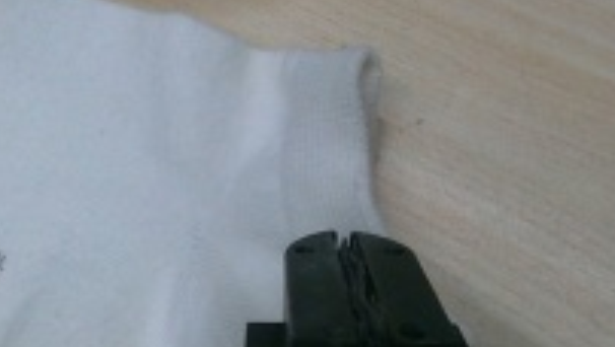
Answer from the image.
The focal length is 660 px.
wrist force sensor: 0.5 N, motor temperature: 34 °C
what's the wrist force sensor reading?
0.5 N
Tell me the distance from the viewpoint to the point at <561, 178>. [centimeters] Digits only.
12.1
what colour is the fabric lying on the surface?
the fabric is white, or a very pale grey.
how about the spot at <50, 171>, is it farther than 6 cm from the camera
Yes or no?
yes
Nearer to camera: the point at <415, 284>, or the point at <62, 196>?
point at <415, 284>
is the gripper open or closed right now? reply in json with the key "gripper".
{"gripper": "closed"}
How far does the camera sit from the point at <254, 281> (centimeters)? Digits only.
9.8
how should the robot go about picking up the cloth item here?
pinch a bit of the ribbed edge gently and lift slowly so the soft fabric doesn't slip or snag.
